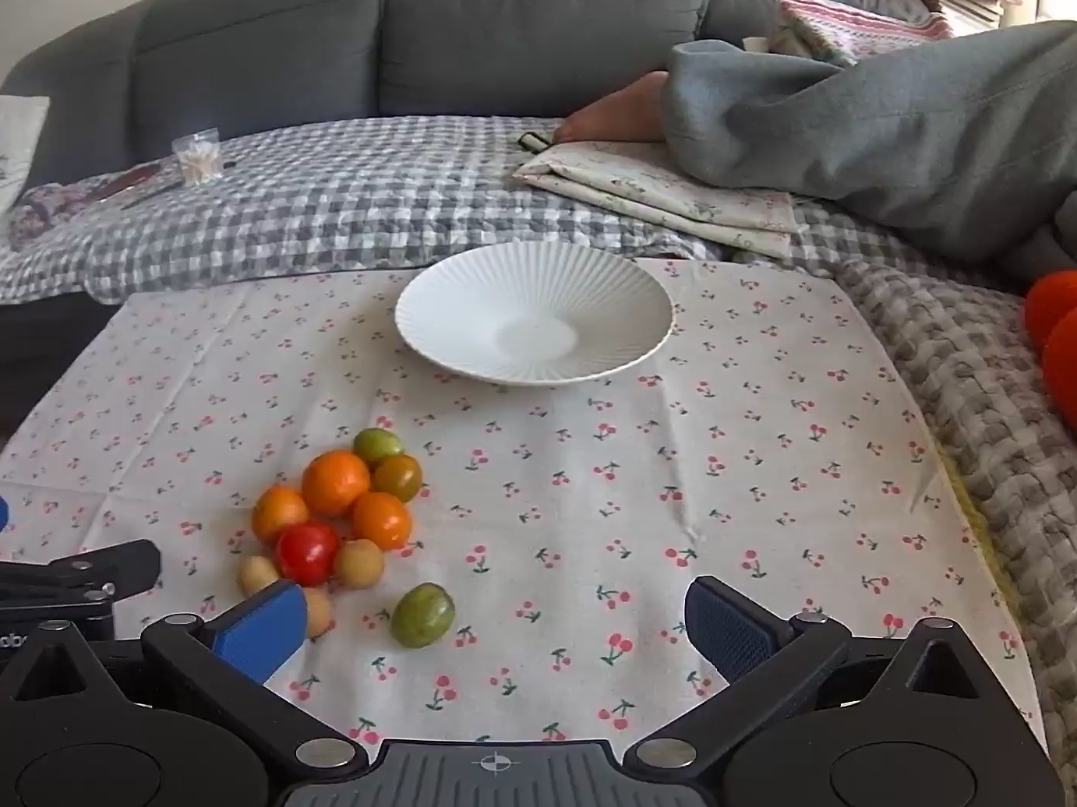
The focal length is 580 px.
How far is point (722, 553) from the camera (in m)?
0.313
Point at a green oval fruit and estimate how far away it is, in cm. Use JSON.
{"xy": [372, 444], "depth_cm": 36.8}
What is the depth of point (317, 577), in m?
0.304
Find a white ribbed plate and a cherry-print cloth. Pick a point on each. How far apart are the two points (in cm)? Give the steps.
White ribbed plate: pixel (524, 314), depth ≈ 50.0 cm
Cherry-print cloth: pixel (767, 455), depth ≈ 36.7 cm
Offset across the image ≈ 20.1 cm
Depth offset = 50.0 - 36.7 = 13.3 cm
Distance = sqrt(offset across the image^2 + depth offset^2) = sqrt(20.1^2 + 13.3^2) = 24.1 cm
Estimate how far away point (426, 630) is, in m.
0.276
